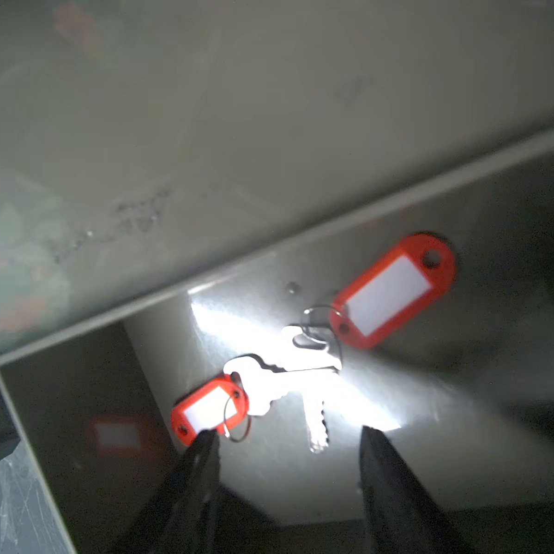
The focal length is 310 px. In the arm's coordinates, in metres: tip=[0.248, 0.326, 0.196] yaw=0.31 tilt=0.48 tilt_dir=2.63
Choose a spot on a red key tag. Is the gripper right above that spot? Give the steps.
Red key tag: at (409, 280)
Where the gripper would land: (311, 390)
Error right in the image ≈ 0.035 m
Error up in the image ≈ 0.046 m
Image right, in the arm's axes = (cos(yaw), sin(yaw)) = (cos(0.31), sin(0.31)) = (0.952, 0.305)
Image up, in the arm's axes = (-sin(yaw), cos(yaw)) = (-0.305, 0.952)
Move = error right * image right + error up * image up = 0.035 * (0.952, 0.305) + 0.046 * (-0.305, 0.952) = (0.019, 0.054) m
Target = tip + move = (0.248, 0.326) + (0.019, 0.054) = (0.267, 0.380) m
Length of the move = sqrt(0.019^2 + 0.054^2) = 0.057 m
Lined up (within 0.02 m)? 0.057 >= 0.02, so no
